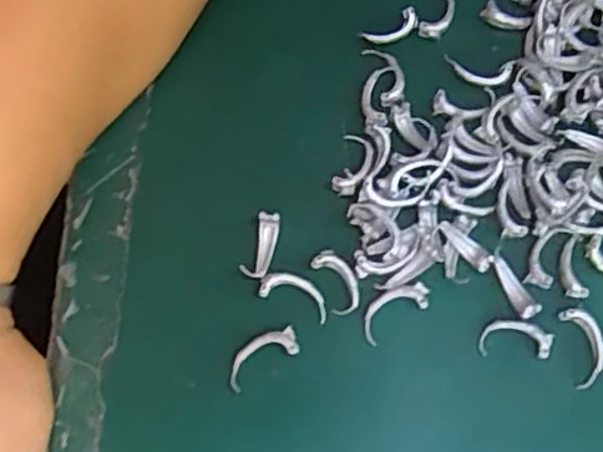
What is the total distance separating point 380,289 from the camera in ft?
0.743

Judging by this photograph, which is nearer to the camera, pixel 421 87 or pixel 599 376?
pixel 599 376

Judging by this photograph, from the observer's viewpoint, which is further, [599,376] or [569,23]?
[569,23]

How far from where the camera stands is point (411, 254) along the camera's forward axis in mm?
226

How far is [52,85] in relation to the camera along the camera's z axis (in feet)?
0.707

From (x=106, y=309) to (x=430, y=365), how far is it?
0.327 ft

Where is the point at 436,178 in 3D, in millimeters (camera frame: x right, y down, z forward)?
(43, -15, 230)

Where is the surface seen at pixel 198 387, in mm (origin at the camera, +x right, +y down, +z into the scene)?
(-29, 47, 226)

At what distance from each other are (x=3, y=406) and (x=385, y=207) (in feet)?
0.391

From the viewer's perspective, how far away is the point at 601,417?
0.698ft

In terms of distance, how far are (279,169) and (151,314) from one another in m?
0.060

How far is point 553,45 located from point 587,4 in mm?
21

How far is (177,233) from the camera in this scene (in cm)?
24.0

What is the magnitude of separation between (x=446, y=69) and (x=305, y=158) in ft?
0.188

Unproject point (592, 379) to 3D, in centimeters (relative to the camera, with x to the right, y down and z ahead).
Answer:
(8.6, 4.5, 21.5)

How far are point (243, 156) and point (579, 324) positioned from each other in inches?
4.69

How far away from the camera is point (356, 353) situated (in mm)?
224

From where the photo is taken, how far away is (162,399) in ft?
0.741

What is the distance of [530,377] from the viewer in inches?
8.58
